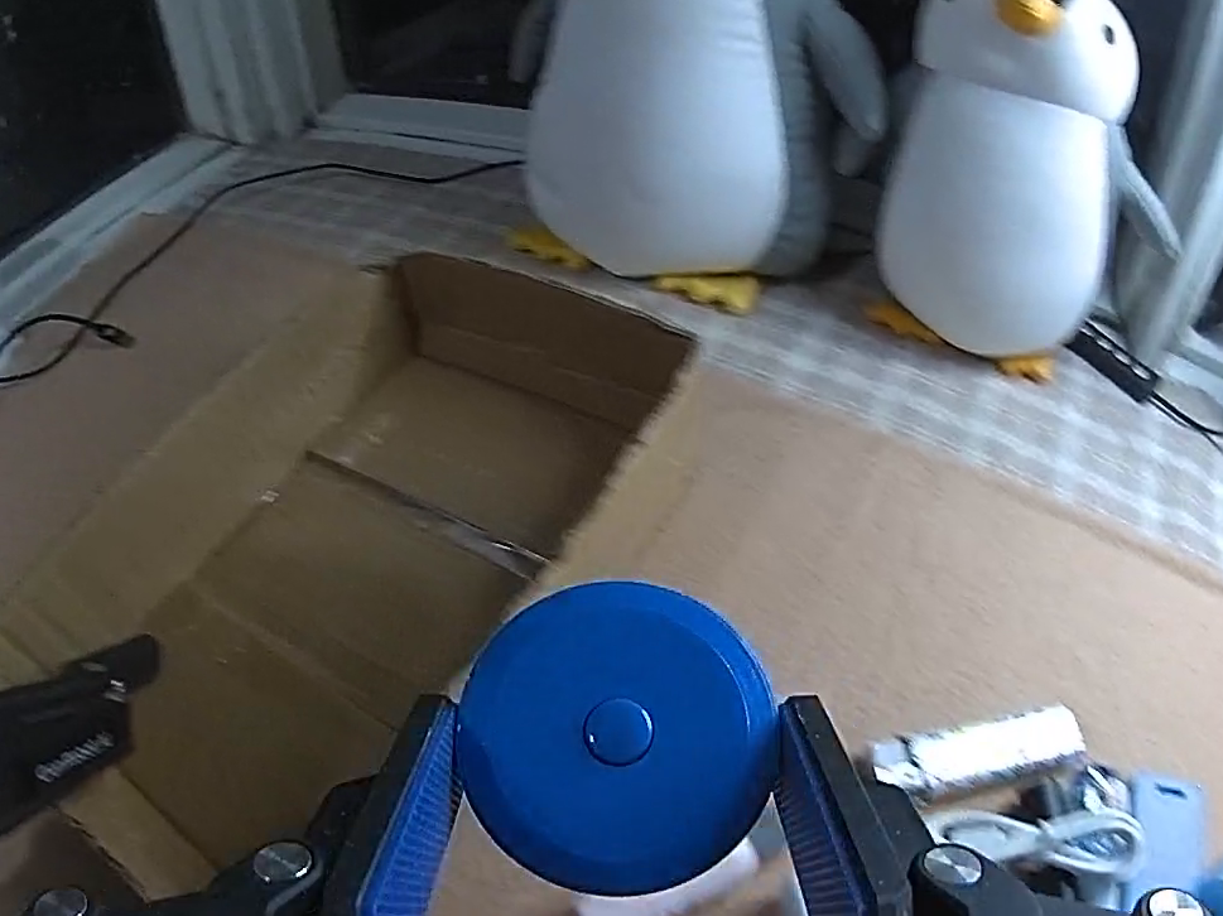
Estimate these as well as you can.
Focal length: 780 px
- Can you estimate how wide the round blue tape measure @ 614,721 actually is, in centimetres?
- Approximately 4.7cm.
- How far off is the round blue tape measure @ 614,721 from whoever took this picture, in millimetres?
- Approximately 109mm.
